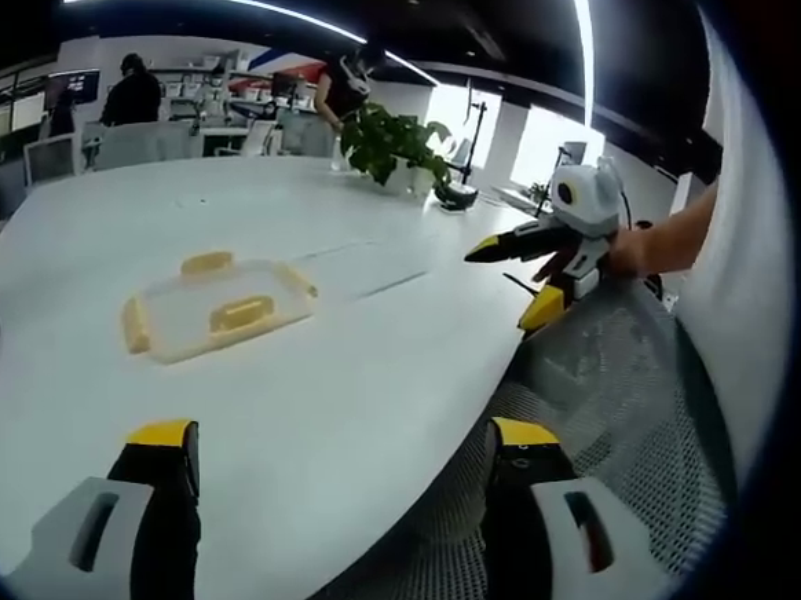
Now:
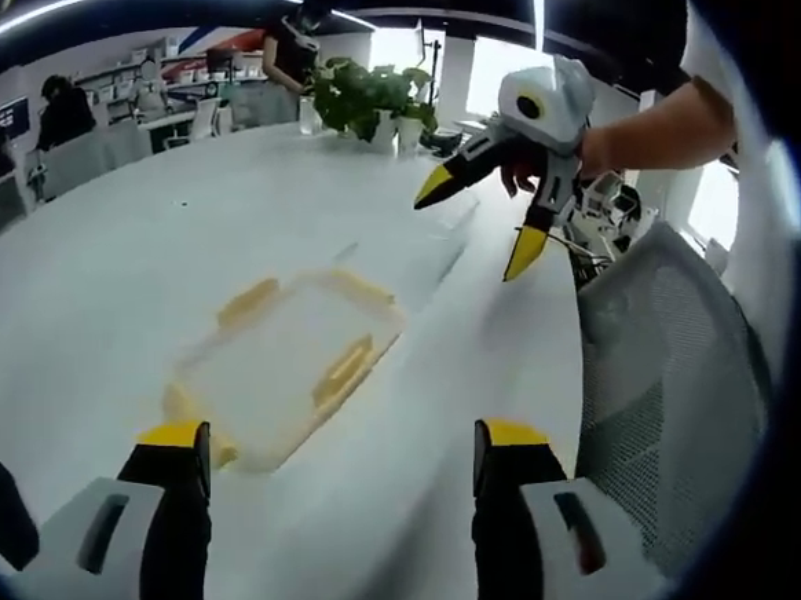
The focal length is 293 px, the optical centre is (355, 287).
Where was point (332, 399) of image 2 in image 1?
[228, 336]
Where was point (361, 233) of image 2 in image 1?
[326, 248]
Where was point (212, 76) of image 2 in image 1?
[275, 99]
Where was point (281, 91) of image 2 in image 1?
[327, 127]
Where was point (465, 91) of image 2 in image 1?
[512, 159]
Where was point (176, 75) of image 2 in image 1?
[242, 89]
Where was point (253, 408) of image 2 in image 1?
[177, 326]
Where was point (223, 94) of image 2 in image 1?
[281, 119]
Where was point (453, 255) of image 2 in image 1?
[399, 279]
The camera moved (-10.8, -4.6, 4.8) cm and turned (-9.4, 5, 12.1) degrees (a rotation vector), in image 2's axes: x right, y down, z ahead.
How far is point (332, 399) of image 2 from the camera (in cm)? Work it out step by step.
In image 1: (228, 336)
Lens distortion: too large to triangulate
Depth ≈ 18.4 cm
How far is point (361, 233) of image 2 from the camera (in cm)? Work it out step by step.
In image 1: (326, 248)
Lens distortion: small
With the camera's turn undone = (326, 248) rotated by (9.4, -5, -12.1) degrees = (285, 207)
Shift in x = 285 − 361 = -76 px
Pixels from centre = 285 − 355 = -70 px
Depth = (focal length × move right − pixels from centre × move ahead) ÷ shift = (293 × (-10.8) − (-70) × 4.8) ÷ (-76) = (-3164.4 − (-336)) ÷ (-76) = -2828.4 ÷ (-76) = 37.2 cm
